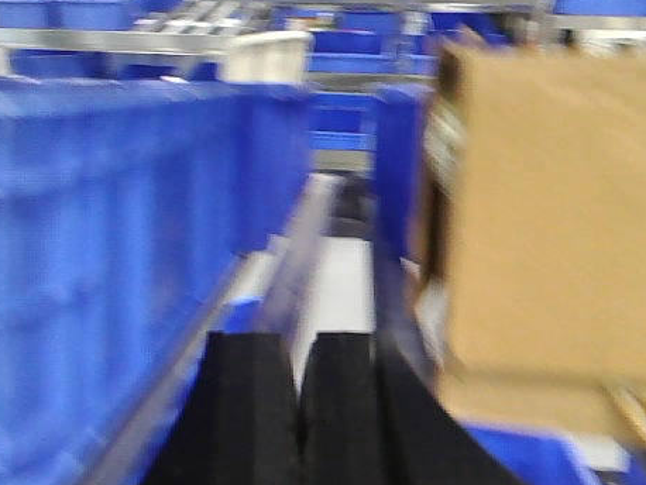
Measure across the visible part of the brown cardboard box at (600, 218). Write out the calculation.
Actual size ≈ 14.9 cm
Opposite edges: (598, 376), (603, 56)
Apparent size = √((603 − 598)² + (376 − 56)²) = 320 px
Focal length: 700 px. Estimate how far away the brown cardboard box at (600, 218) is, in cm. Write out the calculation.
Depth = focal length × actual size ÷ apparent size = 700 × 14.9 ÷ 320 = 32.6 cm
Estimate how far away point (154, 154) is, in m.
0.383
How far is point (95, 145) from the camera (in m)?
0.301
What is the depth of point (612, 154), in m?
0.324
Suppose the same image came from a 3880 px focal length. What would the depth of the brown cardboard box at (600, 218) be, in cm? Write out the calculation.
Depth = focal length × actual size ÷ apparent size = 3880 × 14.9 ÷ 320 = 180.7 cm
